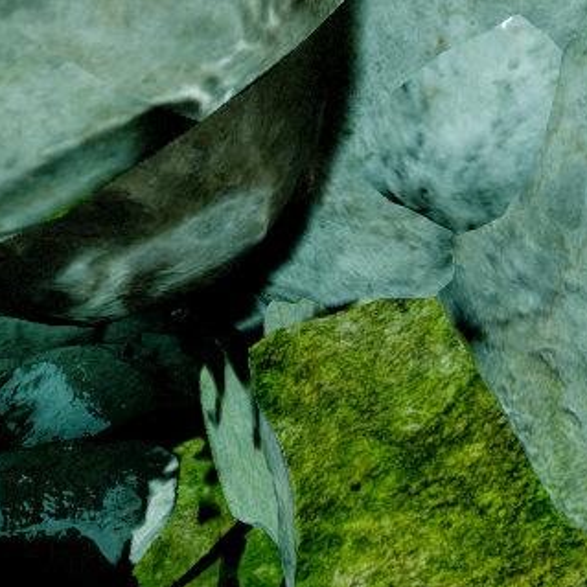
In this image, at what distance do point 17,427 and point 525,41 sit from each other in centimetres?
1138

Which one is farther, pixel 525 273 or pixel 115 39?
pixel 525 273

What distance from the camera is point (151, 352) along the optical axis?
1218 centimetres

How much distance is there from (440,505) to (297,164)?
0.87m

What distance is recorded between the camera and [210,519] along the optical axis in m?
7.83

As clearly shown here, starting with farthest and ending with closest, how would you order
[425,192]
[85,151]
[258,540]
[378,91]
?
[258,540] → [425,192] → [378,91] → [85,151]

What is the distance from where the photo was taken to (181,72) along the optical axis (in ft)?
2.51

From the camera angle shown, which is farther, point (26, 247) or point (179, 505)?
point (179, 505)

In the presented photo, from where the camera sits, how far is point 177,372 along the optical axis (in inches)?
453

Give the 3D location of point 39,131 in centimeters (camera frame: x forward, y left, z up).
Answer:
(73, 30, 19)

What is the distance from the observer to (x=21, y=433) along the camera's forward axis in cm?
1052

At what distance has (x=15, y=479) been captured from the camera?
9133 millimetres

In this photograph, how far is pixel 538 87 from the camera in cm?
103

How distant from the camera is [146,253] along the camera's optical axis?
4.00ft

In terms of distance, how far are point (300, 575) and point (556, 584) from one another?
1.94 ft

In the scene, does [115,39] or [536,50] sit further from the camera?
[536,50]

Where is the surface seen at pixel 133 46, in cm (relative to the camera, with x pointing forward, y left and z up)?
(71, 18, 28)

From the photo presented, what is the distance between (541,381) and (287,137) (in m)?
0.77

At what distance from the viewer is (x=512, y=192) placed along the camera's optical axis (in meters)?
1.18

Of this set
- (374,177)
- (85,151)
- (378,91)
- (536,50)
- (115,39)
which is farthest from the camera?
(374,177)

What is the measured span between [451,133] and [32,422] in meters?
11.0

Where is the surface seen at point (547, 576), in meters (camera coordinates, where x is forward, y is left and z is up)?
(1.14, -0.52, -0.58)

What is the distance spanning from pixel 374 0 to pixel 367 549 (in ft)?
3.81
